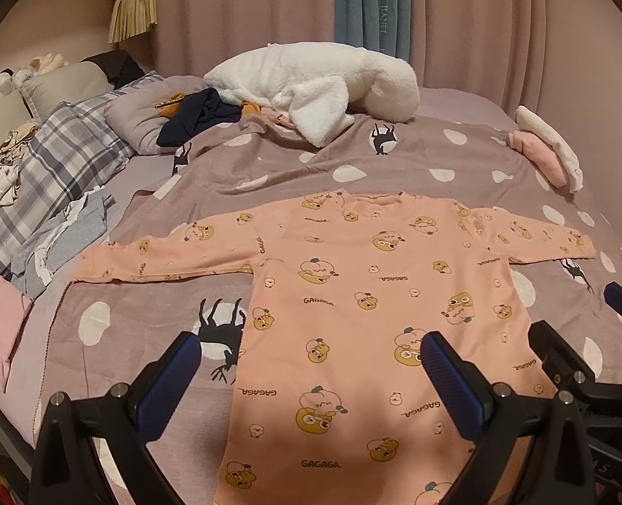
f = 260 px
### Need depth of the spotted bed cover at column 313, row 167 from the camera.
approximately 49.3 centimeters

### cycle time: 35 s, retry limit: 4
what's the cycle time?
35 s

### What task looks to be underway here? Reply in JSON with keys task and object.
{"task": "probably folding or flattening a garment", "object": "long-sleeve top"}

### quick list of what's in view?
A printed long-sleeve top laid out on a bed, a patterned bed cover, a white plush item, pillows, loose clothes, curtains and black robot grippers.

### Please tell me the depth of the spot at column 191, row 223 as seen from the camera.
approximately 38.8 centimeters

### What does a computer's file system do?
It organizes how files are stored, named and found on a drive.

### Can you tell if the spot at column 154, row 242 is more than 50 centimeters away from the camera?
no

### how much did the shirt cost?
Can't tell from a photo.

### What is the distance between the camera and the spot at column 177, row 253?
approximately 34.5 centimeters

